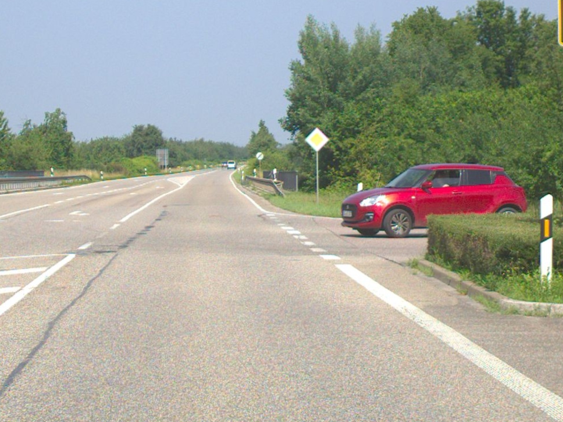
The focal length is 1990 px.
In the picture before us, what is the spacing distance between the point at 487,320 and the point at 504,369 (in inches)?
177

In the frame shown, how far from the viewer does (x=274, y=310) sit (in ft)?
67.0

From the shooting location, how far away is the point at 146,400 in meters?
12.6

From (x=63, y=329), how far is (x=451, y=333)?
3.49 meters

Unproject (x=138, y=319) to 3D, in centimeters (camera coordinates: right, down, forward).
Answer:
(-137, 104, 1904)

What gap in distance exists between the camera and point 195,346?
1630 cm

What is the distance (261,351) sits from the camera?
52.9ft

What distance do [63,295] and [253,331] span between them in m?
5.04

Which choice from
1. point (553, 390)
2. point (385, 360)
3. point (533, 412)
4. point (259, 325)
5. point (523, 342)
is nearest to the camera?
point (533, 412)

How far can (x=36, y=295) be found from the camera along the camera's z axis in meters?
22.5

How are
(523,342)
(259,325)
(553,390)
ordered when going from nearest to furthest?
(553,390) → (523,342) → (259,325)

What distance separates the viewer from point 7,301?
70.3 ft

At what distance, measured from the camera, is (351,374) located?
47.4ft

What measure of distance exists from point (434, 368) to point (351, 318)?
15.3 feet

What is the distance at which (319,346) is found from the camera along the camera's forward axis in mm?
16431

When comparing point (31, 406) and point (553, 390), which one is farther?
point (553, 390)

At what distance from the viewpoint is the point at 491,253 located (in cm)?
2380

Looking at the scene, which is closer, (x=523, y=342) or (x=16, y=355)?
(x=16, y=355)

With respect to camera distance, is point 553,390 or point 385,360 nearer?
point 553,390

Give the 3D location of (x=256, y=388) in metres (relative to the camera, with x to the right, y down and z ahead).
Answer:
(-0.17, 1.19, 13.45)

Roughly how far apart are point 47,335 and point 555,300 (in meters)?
5.61

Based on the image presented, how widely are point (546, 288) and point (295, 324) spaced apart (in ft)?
10.5

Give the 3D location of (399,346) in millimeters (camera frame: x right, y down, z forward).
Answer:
(982, 1116, 16624)
